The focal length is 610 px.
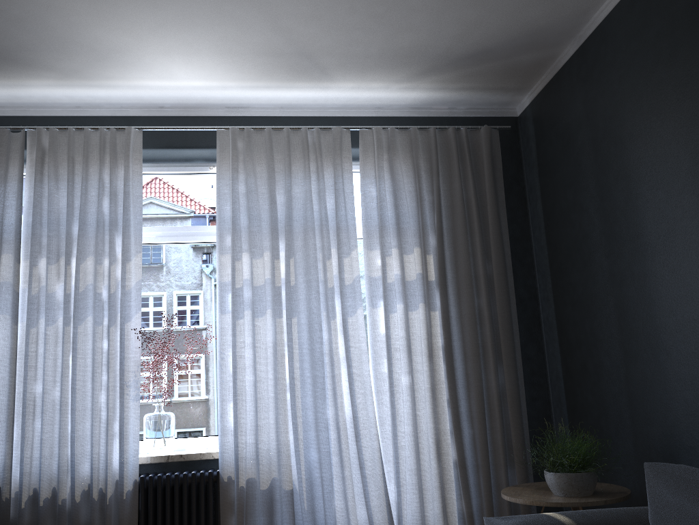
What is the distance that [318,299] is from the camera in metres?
3.57

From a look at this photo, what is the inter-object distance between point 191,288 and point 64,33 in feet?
5.34

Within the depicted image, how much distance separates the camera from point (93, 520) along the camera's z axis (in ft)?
10.5

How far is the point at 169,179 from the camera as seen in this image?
406 centimetres

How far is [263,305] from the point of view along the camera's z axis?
11.6 feet

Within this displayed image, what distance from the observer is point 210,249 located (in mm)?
3998

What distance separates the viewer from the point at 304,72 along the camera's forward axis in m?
3.58

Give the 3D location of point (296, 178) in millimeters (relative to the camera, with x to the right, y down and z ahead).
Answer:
(-329, -584, 3763)

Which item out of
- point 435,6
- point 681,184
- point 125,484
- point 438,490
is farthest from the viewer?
point 438,490

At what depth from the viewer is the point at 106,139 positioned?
144 inches

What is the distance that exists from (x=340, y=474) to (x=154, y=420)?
1.13 m

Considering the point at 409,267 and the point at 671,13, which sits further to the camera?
the point at 409,267

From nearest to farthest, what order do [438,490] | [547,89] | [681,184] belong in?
1. [681,184]
2. [438,490]
3. [547,89]

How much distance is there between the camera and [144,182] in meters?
4.03

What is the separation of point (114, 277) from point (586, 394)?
277 centimetres

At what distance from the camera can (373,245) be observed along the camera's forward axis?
3.73 meters

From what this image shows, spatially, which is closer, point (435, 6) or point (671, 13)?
point (671, 13)

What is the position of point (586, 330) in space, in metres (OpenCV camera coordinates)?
(1.33, 0.33, 3.41)

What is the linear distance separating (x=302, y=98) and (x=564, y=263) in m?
1.94

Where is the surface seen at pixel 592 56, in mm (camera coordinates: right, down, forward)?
(1305, -1155, 3246)

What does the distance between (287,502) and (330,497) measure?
0.24 meters

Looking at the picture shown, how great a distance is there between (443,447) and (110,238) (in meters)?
2.27
